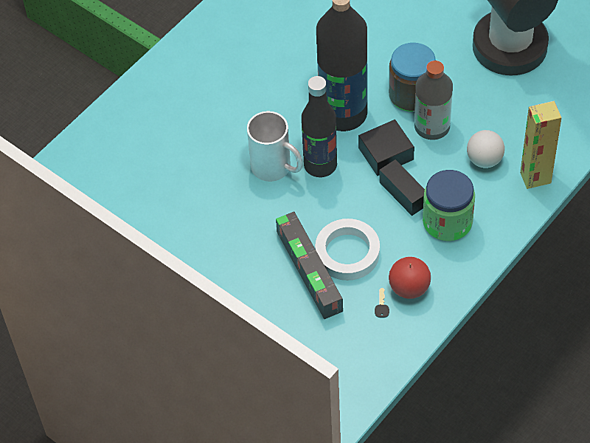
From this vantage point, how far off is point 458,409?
about 12.0ft

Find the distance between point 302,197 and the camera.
about 9.6ft

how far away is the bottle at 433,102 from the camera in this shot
about 9.5ft

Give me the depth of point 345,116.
about 9.7ft

